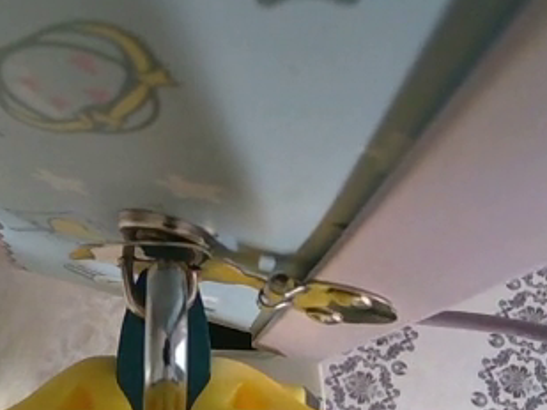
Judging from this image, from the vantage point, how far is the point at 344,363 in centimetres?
71.9

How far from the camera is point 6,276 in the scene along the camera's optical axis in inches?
7.71

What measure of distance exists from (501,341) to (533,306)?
4.8 centimetres

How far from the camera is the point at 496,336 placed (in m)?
0.735

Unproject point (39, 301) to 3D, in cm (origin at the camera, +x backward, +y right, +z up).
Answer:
(-24.1, -8.3, -3.5)

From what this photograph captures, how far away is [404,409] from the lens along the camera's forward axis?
71.6 centimetres

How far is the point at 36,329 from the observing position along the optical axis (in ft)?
0.818

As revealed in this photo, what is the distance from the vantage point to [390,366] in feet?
2.369

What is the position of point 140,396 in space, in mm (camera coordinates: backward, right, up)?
(-83, -16, -23)

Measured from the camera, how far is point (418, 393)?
72.0 cm

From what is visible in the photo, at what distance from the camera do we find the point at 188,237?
8.2cm

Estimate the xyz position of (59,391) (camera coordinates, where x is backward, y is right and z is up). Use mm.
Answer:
(-83, -26, -23)

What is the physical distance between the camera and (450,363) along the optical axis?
2.385 ft
